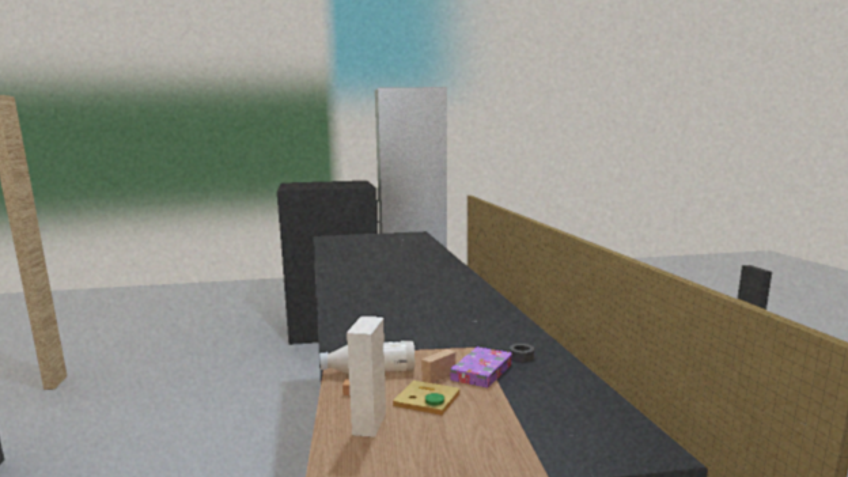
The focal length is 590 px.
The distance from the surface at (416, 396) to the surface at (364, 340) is 195 mm.
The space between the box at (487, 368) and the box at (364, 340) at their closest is 170 mm.
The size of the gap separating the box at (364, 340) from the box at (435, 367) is 134 mm.
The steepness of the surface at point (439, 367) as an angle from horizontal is 89°.
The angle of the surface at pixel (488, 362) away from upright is 89°.
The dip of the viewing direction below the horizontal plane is 10°.
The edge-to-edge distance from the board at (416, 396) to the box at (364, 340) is 31 mm.
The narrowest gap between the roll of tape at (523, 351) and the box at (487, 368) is 23 mm.
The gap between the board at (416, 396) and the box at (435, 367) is 16 mm.
